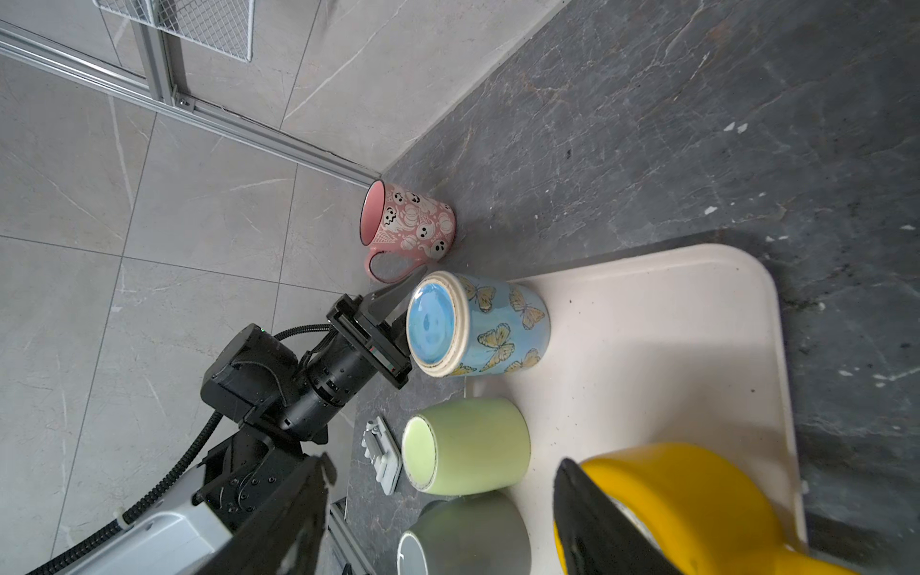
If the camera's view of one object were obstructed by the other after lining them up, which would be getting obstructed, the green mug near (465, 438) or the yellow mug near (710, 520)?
the green mug
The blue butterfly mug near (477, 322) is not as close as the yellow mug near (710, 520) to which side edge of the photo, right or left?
right
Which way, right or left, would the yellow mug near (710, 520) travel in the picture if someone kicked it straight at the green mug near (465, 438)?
left
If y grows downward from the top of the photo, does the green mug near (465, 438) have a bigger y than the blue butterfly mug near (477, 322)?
yes
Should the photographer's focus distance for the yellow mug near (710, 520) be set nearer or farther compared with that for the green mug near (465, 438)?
nearer
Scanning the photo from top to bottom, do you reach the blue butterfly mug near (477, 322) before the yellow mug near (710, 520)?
yes
